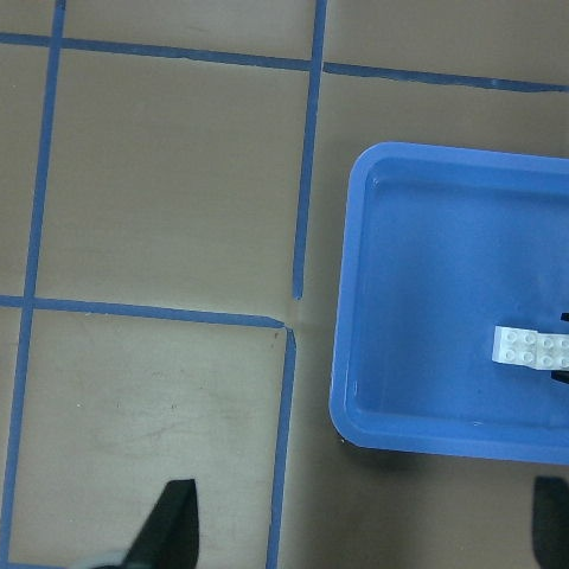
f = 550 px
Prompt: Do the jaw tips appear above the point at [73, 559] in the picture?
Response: Yes.

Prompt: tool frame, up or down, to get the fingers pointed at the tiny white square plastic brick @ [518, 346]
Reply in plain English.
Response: Move down.

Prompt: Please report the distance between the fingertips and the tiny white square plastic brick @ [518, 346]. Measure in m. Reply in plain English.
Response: 0.364 meters.

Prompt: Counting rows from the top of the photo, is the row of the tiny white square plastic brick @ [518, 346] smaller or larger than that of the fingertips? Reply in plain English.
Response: The row number is smaller for the tiny white square plastic brick @ [518, 346].

